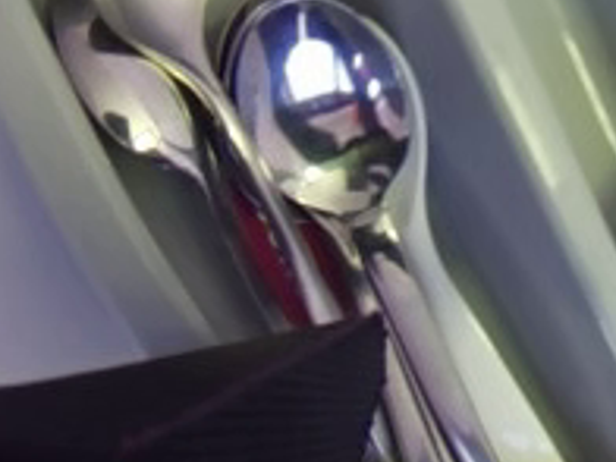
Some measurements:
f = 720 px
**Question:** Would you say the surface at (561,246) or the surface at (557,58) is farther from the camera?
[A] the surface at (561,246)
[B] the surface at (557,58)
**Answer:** [B]

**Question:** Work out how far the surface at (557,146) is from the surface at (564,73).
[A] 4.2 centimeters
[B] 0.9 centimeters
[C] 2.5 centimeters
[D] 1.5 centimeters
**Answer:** [A]

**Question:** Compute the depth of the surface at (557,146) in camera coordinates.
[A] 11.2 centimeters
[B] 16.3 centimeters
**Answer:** [A]

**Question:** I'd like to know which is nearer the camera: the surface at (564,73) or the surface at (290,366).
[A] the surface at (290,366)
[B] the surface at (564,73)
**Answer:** [A]

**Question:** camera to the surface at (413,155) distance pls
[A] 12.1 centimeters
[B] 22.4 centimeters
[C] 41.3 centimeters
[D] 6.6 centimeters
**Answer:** [A]

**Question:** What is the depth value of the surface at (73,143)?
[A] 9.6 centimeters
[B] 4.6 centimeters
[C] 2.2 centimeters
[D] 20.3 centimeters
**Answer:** [A]

